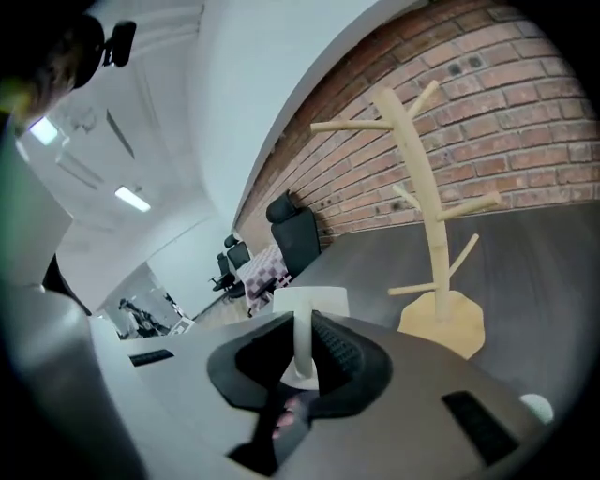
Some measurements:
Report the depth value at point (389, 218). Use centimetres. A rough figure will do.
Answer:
About 57cm.
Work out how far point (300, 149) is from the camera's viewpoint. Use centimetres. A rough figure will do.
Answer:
About 70cm.
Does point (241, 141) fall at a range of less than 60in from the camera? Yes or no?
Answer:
Yes.
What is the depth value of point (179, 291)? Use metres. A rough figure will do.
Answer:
About 2.92m.
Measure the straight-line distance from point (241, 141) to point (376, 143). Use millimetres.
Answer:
About 858mm.
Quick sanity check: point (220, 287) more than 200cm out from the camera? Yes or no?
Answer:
Yes.
